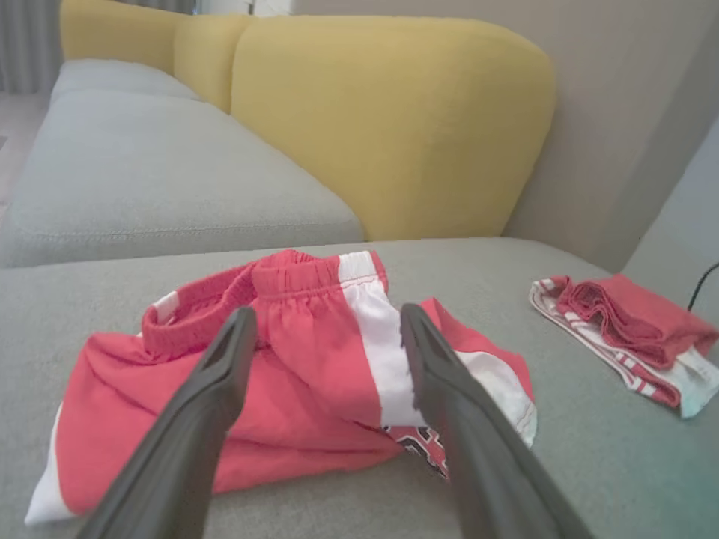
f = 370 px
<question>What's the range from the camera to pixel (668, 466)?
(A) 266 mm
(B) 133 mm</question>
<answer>A</answer>
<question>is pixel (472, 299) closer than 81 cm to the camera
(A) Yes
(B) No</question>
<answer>A</answer>
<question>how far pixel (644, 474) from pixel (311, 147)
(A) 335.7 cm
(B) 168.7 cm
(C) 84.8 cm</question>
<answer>C</answer>
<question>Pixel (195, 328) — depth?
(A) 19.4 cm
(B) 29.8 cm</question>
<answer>A</answer>
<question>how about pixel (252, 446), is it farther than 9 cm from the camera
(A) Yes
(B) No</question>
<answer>A</answer>
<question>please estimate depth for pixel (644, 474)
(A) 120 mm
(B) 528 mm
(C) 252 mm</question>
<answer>C</answer>
